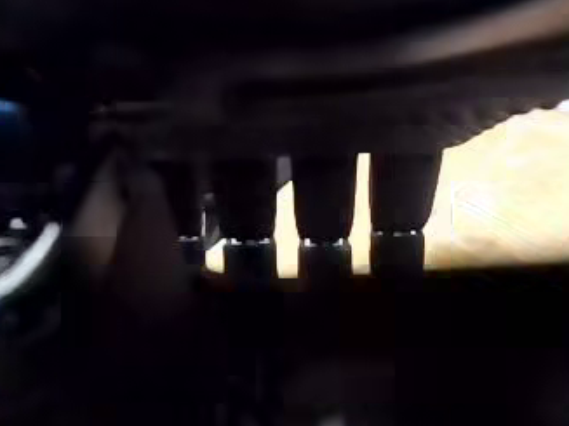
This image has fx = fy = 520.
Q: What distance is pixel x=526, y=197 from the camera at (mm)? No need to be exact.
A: 152 millimetres
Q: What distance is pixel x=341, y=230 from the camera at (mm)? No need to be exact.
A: 118 millimetres
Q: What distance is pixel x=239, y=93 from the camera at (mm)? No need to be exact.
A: 58 millimetres
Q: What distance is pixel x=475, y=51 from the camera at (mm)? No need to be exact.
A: 58 millimetres
